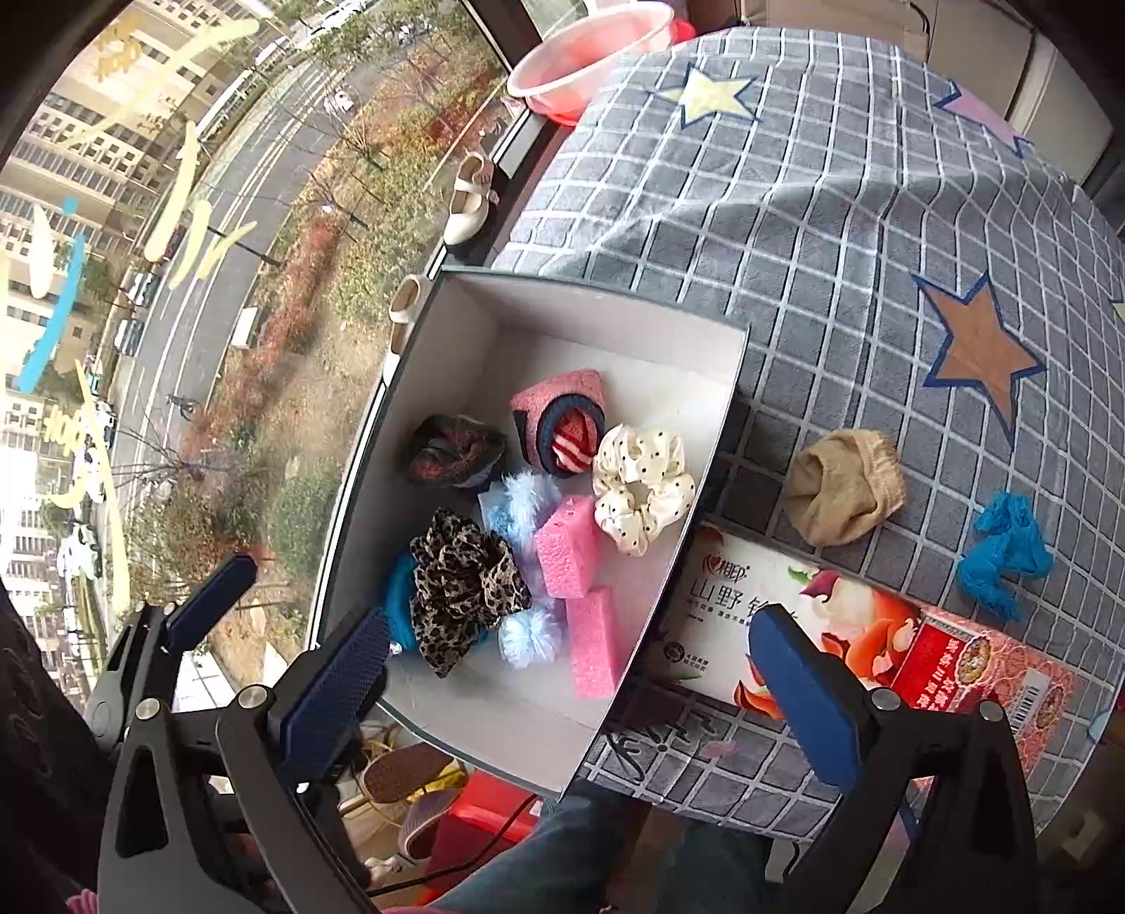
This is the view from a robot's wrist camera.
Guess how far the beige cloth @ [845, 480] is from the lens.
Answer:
21.7 centimetres.
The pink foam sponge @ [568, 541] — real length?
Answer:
5.8 centimetres.
